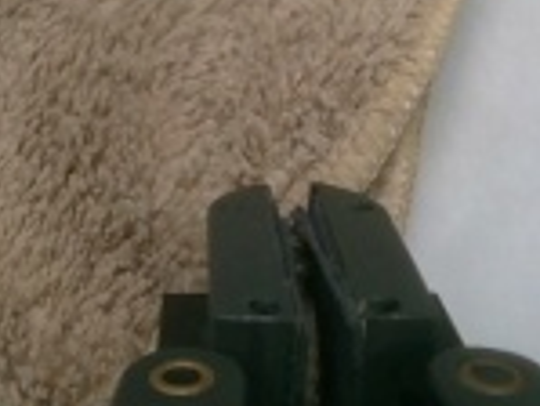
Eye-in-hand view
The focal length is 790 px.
the towel at pixel (19, 59) camera depth = 12.0 cm.
the surface at (226, 146) observed depth = 11.5 cm.
the surface at (161, 288) observed depth = 10.4 cm.
